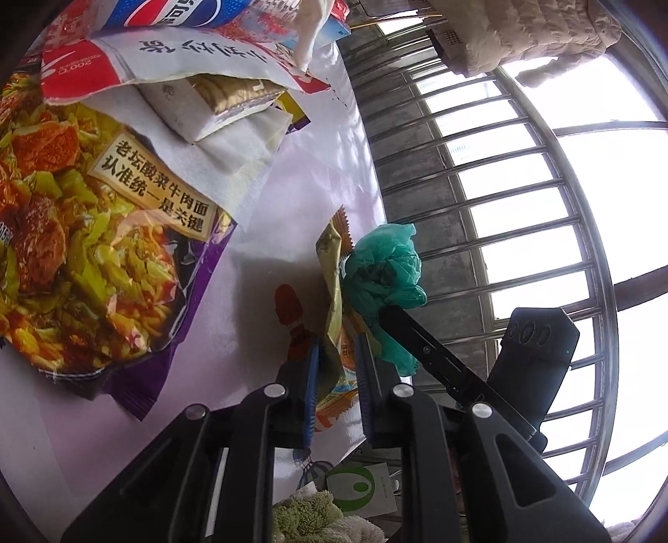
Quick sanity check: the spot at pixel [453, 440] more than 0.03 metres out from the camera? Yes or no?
Yes.
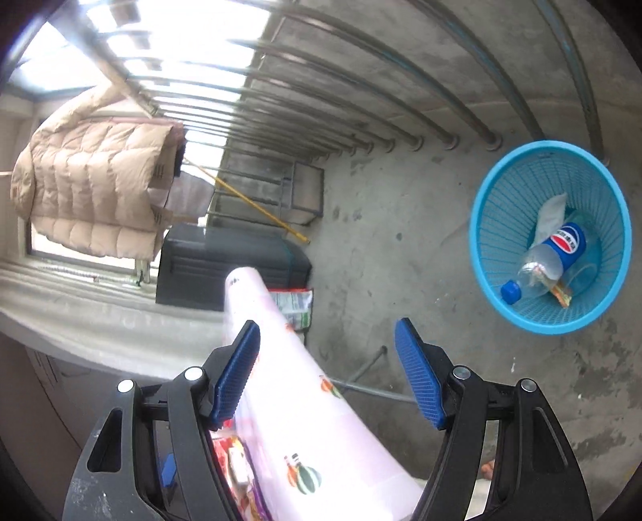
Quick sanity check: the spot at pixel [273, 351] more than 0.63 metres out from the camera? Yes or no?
No.
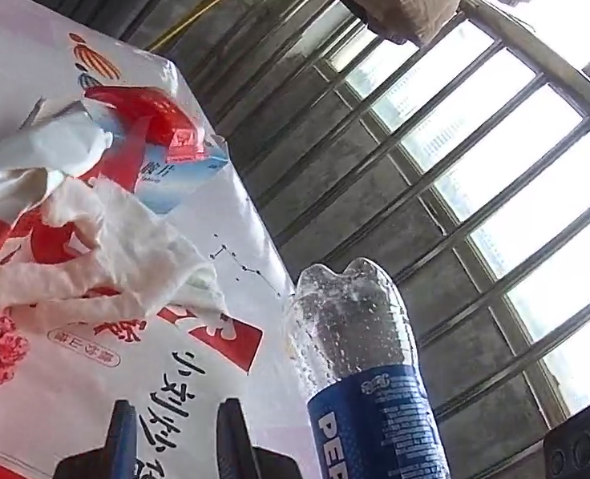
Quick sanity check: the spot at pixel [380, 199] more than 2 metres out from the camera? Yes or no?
No.
